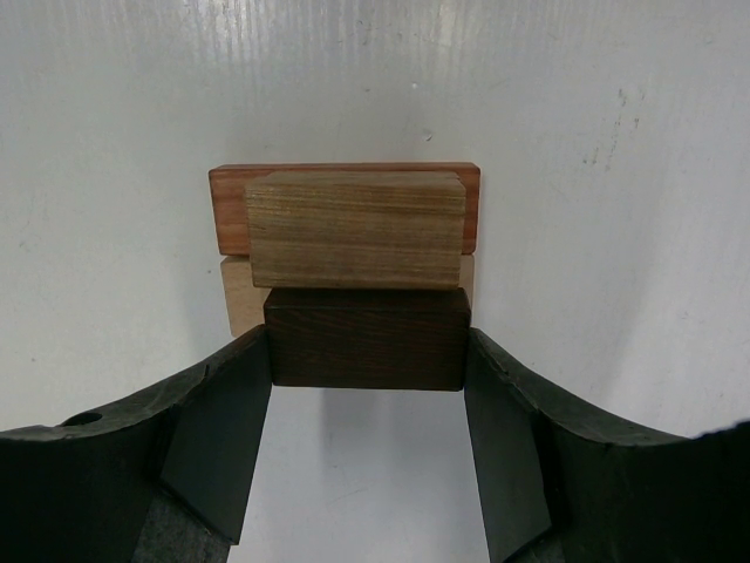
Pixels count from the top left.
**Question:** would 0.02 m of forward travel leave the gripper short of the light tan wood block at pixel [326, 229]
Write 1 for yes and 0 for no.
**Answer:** 0

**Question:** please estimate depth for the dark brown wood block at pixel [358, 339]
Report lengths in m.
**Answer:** The depth is 0.137 m.

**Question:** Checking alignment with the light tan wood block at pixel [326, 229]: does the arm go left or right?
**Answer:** That's left.

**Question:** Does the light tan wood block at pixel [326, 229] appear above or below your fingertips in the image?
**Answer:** In the image, the light tan wood block at pixel [326, 229] is above the fingertips.

